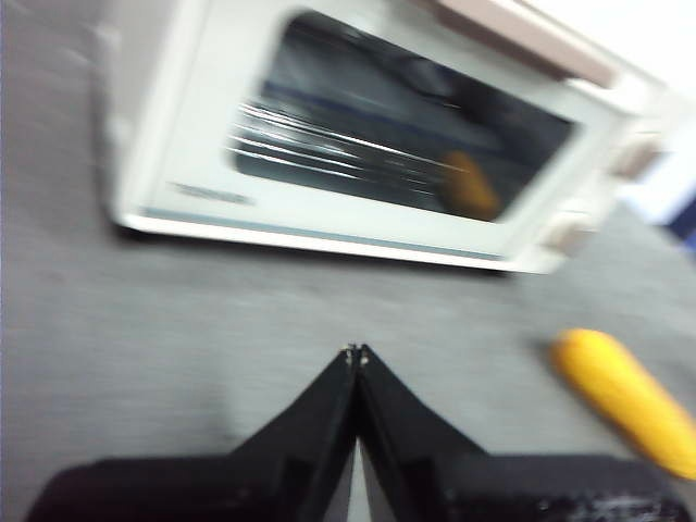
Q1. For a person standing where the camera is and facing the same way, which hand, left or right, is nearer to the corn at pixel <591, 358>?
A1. right

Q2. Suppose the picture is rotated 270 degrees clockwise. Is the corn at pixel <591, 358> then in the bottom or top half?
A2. top

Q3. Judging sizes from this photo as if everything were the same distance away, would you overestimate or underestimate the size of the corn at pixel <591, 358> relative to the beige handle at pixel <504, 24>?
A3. underestimate

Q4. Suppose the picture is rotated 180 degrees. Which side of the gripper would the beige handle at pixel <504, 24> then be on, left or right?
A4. left

